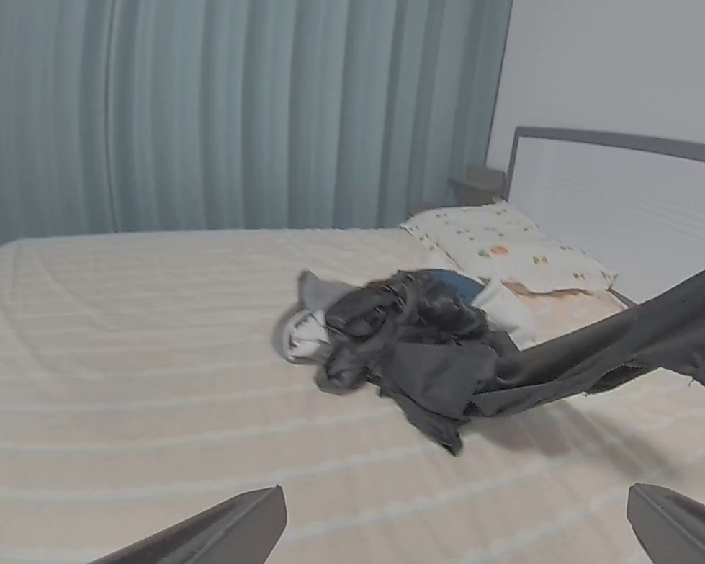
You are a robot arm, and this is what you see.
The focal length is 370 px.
### Point (256, 348) — depth? (in inches)
Approximately 25.1 in

### Which lies at the greater depth: point (161, 433) or point (522, 138)?
Point (522, 138)

### Estimate the camera's range to point (616, 91). (in inches)
Approximately 33.0 in

